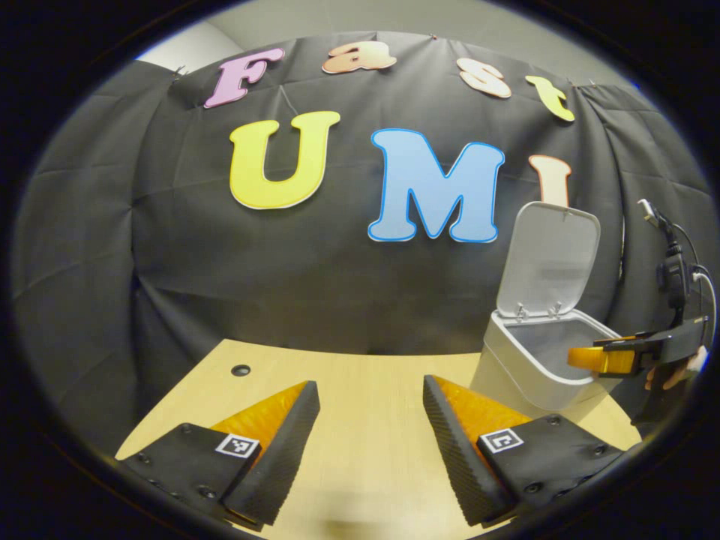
Who is nearer to the camera, the spot at pixel (541,298) or the spot at pixel (307,187)?
A) the spot at pixel (307,187) B) the spot at pixel (541,298)
Answer: B
Who is nearer to the camera, the spot at pixel (460,213) or the spot at pixel (395,317)?
A) the spot at pixel (395,317) B) the spot at pixel (460,213)
Answer: B
Please tell me the depth of the spot at pixel (391,281) as seen from the camera.
A) 117 centimetres B) 412 centimetres C) 62 centimetres D) 219 centimetres
Answer: C
How far is the spot at pixel (298,111) from me, looking through this camera?
A) 85 centimetres B) 51 centimetres
Answer: B
Taking depth into account, what's the distance between the spot at pixel (391,281) and the spot at pixel (307,187)?
A) 35 centimetres B) 23 centimetres C) 53 centimetres D) 15 centimetres
Answer: A
What's the z-distance of the spot at pixel (391,106) from the camera?
A) 51 centimetres B) 87 centimetres
Answer: A
